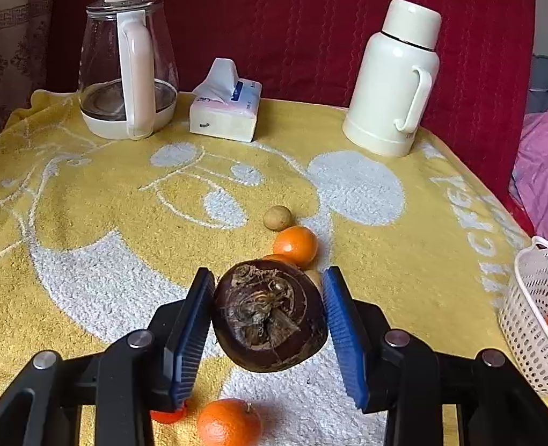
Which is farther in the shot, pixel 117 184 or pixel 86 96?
pixel 86 96

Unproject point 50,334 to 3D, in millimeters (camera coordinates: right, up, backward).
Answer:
(-170, -90, -202)

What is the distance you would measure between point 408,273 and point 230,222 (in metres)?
0.190

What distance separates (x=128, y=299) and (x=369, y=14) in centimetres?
99.0

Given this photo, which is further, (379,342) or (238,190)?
(238,190)

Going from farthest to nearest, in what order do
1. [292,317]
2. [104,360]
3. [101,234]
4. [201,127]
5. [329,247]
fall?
[201,127] > [329,247] > [101,234] > [292,317] > [104,360]

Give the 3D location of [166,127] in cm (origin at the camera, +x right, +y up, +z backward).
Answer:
(-15.7, 13.7, -44.9)

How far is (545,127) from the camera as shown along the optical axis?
1099 millimetres

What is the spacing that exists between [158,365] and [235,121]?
40.0 cm

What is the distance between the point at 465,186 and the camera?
472 millimetres

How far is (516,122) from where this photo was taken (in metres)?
1.011

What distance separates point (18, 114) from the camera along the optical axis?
388 mm

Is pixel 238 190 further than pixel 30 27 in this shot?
No

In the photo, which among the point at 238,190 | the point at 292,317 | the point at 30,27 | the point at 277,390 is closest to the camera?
the point at 292,317

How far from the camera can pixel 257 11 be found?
0.800m

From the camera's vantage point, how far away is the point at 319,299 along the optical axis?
115 mm

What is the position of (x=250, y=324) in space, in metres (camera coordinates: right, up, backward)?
(-0.008, -0.033, -0.105)

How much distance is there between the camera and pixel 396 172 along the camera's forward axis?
452mm

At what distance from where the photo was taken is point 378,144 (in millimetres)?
493

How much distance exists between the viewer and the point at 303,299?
11.0cm

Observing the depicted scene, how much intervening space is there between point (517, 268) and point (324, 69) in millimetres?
834

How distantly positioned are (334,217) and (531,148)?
135.8 cm

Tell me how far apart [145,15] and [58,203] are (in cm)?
24.3
